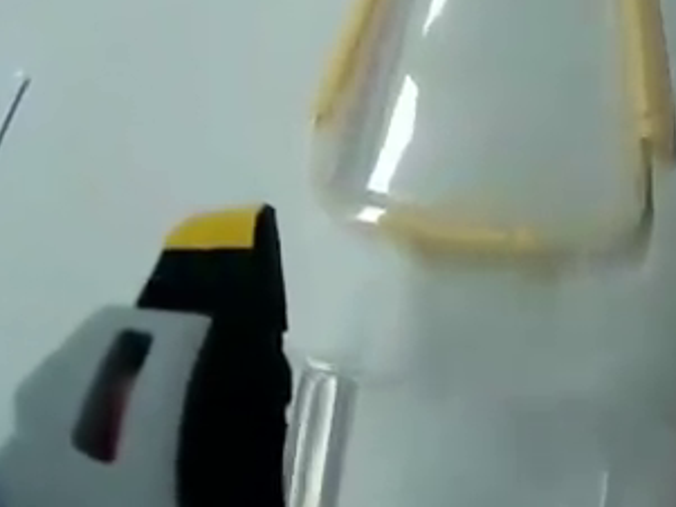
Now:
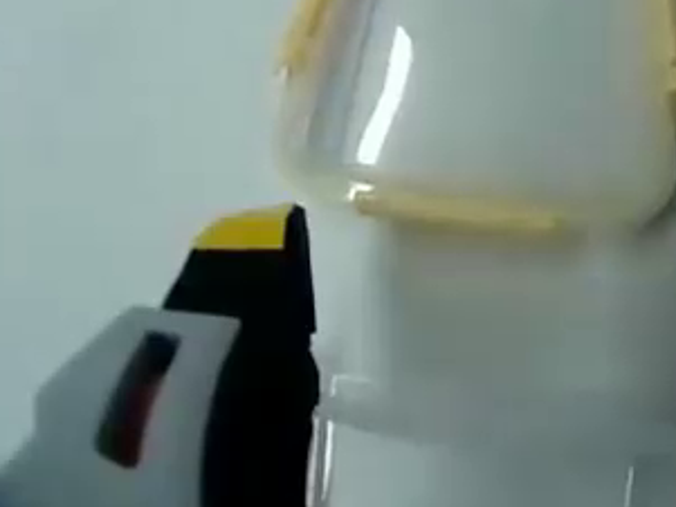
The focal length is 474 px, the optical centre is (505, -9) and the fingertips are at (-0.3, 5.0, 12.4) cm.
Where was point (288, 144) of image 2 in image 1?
[321, 181]
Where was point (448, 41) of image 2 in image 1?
[453, 92]
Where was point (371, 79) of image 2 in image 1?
[387, 123]
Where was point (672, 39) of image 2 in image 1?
[644, 93]
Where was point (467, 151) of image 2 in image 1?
[467, 182]
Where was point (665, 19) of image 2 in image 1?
[639, 75]
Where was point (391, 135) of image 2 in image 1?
[401, 168]
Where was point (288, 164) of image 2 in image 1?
[321, 197]
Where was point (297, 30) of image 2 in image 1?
[327, 86]
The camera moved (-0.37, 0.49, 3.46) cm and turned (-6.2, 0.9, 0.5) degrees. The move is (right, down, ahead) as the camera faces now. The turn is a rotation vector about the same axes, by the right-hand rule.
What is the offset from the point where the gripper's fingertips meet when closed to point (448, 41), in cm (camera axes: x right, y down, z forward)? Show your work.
In image 1: (453, 92)
Lens distortion: small
Corrected for the turn = (453, 92) rotated by (6.2, -0.9, -0.5) degrees = (447, 40)
Disparity in x = 447 - 448 = -1 px, too small to triangulate
Estimated depth ≈ 18.6 cm
Right of the camera = (x - centre x) · depth / focal length = (448 - 505) · 18.6 / 474 = -2.2 cm
Down from the camera = (y - centre y) · depth / focal length = (41 - (-9)) · 18.6 / 474 = 2.0 cm
Offset = (right, down, depth) - fingertips = (-2.2, 2.0, 18.6) - (-0.3, 5.0, 12.4) = (-1.9, -3.0, 6.2) cm
Between the fingers? no
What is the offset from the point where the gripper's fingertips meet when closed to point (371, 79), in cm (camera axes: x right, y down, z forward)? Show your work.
In image 1: (387, 123)
Lens distortion: too large to triangulate
Estimated depth ≈ 17.7 cm
Right of the camera ≈ -5.2 cm
Down from the camera ≈ 3.4 cm
Offset = (right, down, depth) - fingertips = (-5.2, 3.4, 17.7) - (-0.3, 5.0, 12.4) = (-4.9, -1.6, 5.3) cm
Between the fingers? no
